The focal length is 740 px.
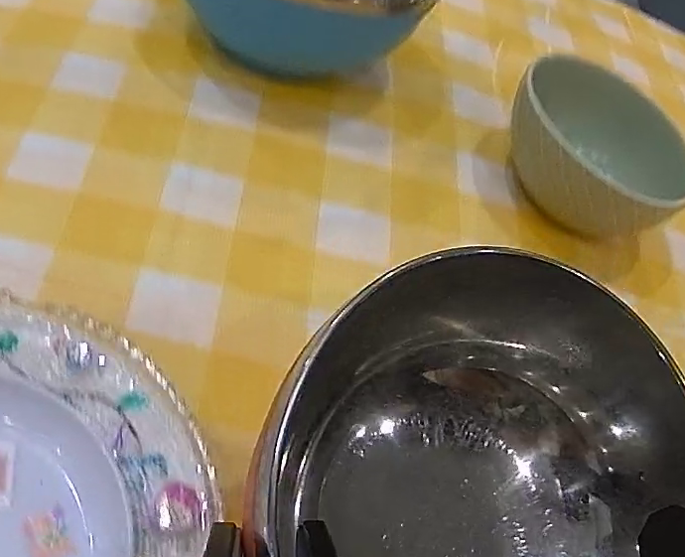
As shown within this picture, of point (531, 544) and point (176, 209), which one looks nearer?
point (531, 544)

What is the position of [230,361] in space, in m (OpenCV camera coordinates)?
(-0.038, 0.029, 0.253)

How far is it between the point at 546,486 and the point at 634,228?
0.178 metres

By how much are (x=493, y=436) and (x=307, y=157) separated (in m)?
0.170

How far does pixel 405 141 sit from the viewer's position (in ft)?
1.154

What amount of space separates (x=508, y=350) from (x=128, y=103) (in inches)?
7.99

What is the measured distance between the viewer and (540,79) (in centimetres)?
34.4

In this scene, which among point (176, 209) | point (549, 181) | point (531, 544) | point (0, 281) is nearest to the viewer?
point (531, 544)

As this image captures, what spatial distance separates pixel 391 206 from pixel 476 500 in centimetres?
16.4

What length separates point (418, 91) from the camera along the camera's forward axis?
37.9cm

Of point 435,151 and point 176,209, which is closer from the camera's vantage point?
point 176,209

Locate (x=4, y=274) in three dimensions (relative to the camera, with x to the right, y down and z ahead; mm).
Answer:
(-119, -3, 243)

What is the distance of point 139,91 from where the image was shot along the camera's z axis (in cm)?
31.7

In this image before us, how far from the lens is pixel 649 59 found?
0.511 m

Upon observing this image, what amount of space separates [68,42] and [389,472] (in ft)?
0.848

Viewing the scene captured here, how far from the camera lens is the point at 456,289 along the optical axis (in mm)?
187

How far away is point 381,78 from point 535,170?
9.8 centimetres

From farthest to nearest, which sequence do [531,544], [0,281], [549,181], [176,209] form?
1. [549,181]
2. [176,209]
3. [0,281]
4. [531,544]

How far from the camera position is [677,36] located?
22.20 inches

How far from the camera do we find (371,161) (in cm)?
33.5

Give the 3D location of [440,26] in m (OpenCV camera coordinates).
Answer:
(0.060, -0.153, 0.428)

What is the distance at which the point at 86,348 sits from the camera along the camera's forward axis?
0.220 metres

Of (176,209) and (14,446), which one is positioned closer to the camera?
(14,446)
